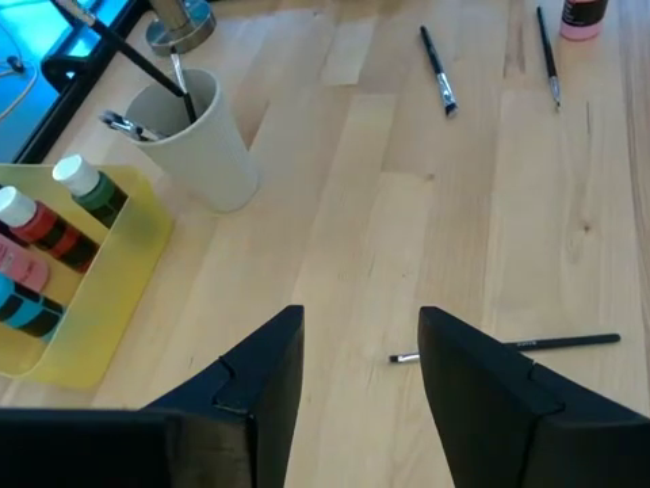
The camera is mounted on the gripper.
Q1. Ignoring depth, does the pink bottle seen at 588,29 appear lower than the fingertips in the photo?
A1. No.

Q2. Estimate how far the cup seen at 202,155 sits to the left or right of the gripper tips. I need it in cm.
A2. Something like 10.1cm left.

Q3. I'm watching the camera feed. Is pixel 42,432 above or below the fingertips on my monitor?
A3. Pixel 42,432 appears below the fingertips in the image.

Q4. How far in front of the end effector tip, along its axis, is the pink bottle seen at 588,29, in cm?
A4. Roughly 33.7cm.

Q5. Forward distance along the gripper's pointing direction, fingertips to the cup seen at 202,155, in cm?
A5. The cup seen at 202,155 is 24.4cm ahead.

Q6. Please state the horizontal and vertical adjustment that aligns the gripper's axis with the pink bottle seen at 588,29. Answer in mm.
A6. Move the gripper 230mm right and 107mm up.

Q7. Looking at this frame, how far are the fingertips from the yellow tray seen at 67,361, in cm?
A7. 29.1cm.

